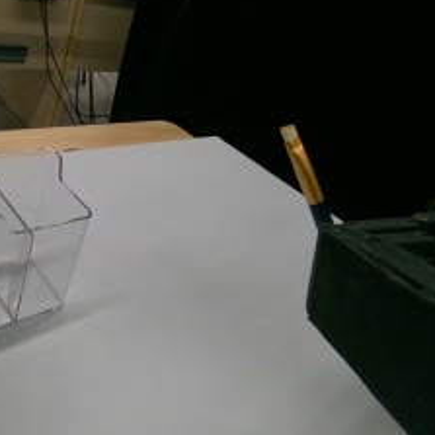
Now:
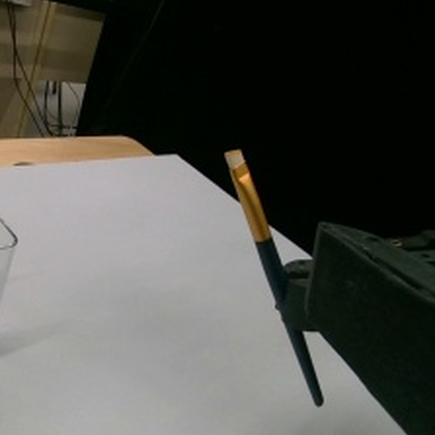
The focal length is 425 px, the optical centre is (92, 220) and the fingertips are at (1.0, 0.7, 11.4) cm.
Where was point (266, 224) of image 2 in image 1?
[319, 190]
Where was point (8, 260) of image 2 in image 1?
[82, 232]
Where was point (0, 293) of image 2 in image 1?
[74, 263]
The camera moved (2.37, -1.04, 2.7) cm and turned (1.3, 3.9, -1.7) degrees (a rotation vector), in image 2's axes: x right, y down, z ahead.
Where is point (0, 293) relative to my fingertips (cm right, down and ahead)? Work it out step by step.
Same point in image 1: (74, 263)
Lens distortion: small
Without the rotation = (74, 263) rotated by (-1.3, -3.9, 1.7) degrees = (43, 272)
Parallax in x = 43 - 0 = 43 px
Pixels from centre = 43 - 92 = -49 px
Depth = (focal length * move right - pixels from centre * move ahead) / parallax = (425 * 2.37 - (-49) * 2.7) / 43 = (1007.25 - (-132.3)) / 43 = 1139.55 / 43 = 26.5 cm
Right of the camera = (x - centre x) * depth / focal length = (0 - 92) * 26.5 / 425 = -5.7 cm
Down from the camera = (y - centre y) * depth / focal length = (293 - 220) * 26.5 / 425 = 4.6 cm
From the fingertips = (right, down, depth) - fingertips = (-5.7, 4.6, 26.5) - (1.0, 0.7, 11.4) = (-6.7, 3.9, 15.1) cm
Is that point where the fingertips would close? no
